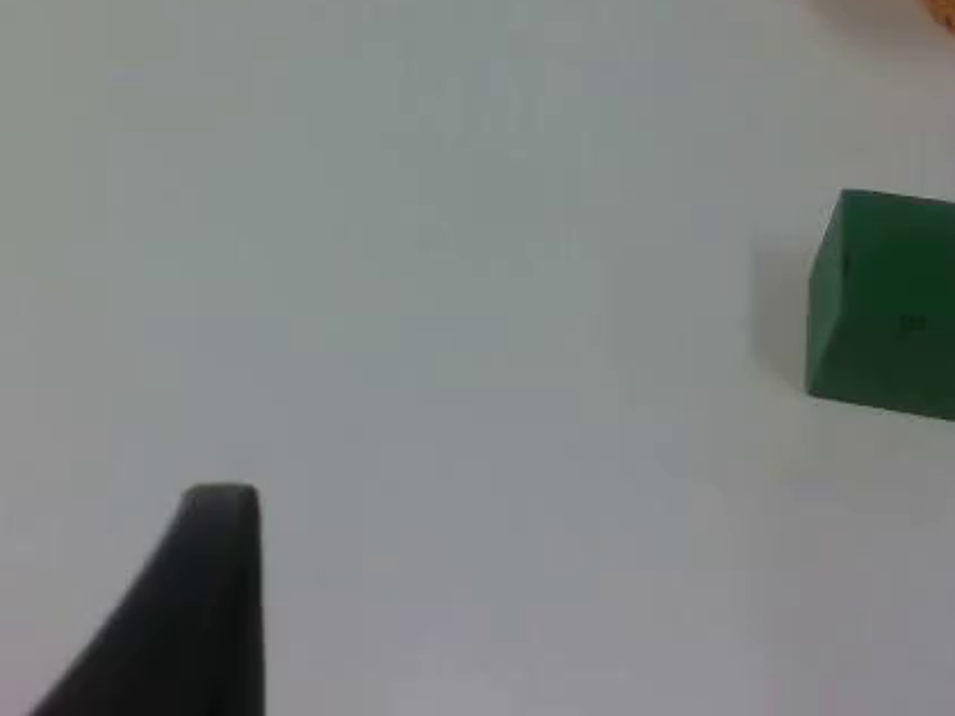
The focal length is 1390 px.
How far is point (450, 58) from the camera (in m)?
0.555
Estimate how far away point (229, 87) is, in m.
0.550
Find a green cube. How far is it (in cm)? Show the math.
Position in the image: (910, 315)
Opposite edges: (899, 409), (927, 202)
Span in pixels = √((927 - 899)² + (409 - 202)²) = 209 px
True span ≈ 6.5 cm
Depth = focal length × true span / span in pixels = 1390 × 6.5 / 209 = 43.2 cm
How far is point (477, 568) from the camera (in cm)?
41.7
